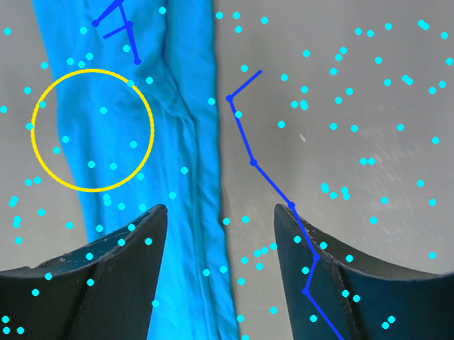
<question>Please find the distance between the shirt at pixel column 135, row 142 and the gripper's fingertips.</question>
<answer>Approximately 12.1 cm.</answer>
